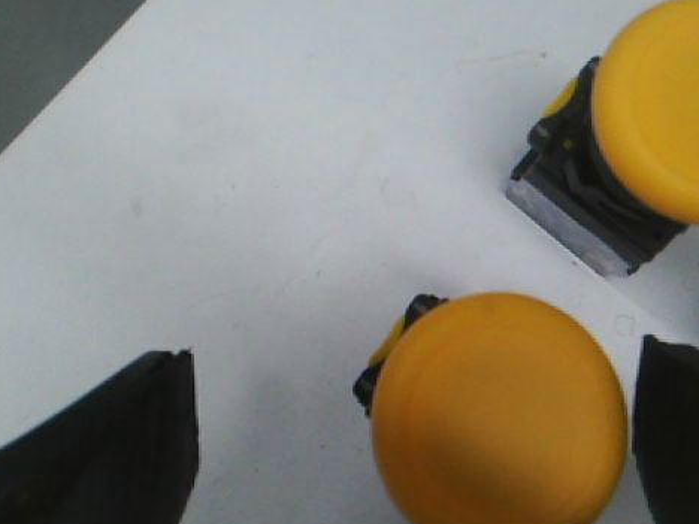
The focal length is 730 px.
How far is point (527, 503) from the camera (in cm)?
10.6
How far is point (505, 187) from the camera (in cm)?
19.2
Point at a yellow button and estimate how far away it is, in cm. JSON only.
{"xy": [498, 417], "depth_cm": 10.8}
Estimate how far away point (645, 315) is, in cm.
18.9
